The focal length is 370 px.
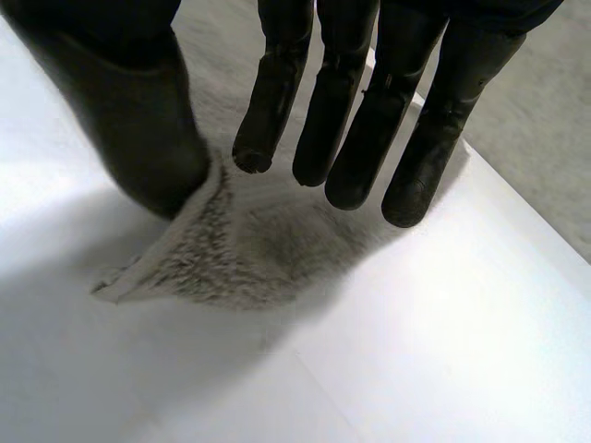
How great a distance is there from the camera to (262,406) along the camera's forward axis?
169 millimetres

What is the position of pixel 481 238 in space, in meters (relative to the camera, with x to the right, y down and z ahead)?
(0.187, 0.020, 0.357)

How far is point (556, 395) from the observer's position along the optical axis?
0.27 meters

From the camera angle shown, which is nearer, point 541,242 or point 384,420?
point 384,420

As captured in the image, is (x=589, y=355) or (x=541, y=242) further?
(x=541, y=242)

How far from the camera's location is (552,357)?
29.5 cm

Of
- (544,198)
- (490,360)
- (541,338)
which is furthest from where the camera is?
(544,198)

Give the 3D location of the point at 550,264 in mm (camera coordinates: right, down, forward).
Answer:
(297, 53, 413)

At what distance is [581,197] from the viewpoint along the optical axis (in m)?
0.52

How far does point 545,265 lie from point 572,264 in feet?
0.32

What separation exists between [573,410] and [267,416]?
250mm

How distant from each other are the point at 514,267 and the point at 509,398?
0.15m

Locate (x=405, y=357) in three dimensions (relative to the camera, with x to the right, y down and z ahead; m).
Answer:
(0.070, 0.086, 0.222)

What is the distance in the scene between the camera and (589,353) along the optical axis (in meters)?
0.33

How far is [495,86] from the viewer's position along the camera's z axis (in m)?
0.53

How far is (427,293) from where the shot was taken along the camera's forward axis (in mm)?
263

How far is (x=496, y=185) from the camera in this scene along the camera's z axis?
0.51 meters

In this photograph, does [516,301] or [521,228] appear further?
[521,228]

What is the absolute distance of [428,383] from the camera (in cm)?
22.1

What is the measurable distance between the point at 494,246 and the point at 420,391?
0.679 feet

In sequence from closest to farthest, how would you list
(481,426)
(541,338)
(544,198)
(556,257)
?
(481,426) < (541,338) < (556,257) < (544,198)

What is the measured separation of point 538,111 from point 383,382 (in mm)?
496

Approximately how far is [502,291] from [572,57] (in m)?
0.37
